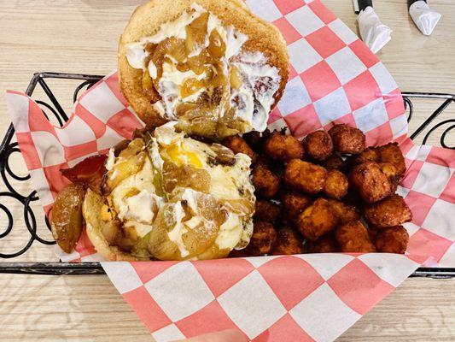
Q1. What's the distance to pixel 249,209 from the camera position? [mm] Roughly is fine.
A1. roughly 398mm

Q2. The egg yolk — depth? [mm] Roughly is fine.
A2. roughly 393mm

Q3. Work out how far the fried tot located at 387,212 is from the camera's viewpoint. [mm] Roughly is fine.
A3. roughly 407mm

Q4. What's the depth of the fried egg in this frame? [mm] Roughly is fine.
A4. roughly 381mm

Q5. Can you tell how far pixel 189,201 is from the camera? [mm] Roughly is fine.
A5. roughly 378mm

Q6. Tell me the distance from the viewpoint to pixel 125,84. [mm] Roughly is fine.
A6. roughly 415mm

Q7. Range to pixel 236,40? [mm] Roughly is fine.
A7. roughly 410mm

